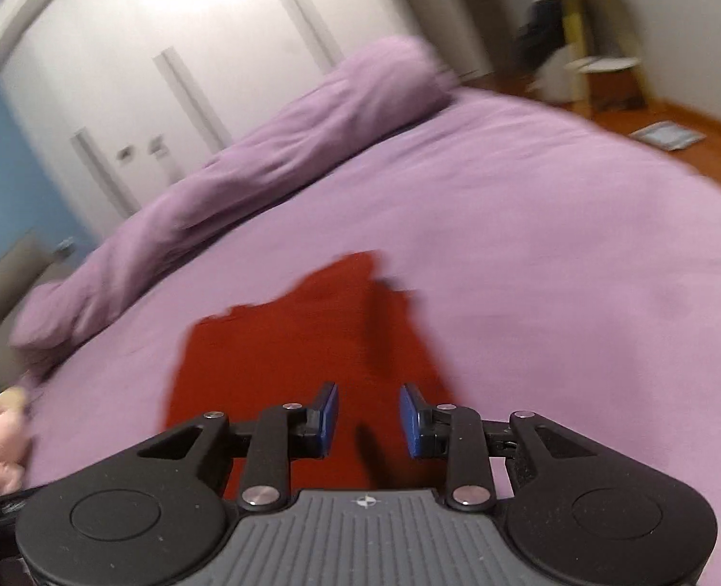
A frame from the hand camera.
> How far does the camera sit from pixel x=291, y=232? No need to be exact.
The depth is 52 cm.
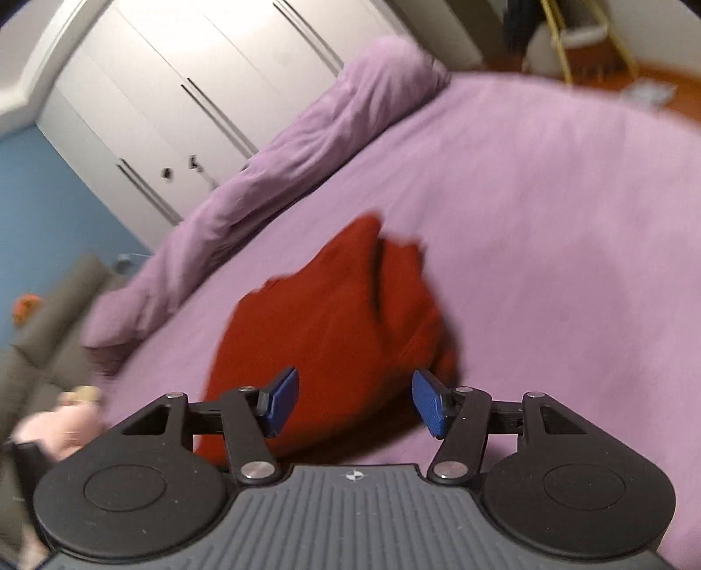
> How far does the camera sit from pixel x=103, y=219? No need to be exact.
The depth is 188 cm.
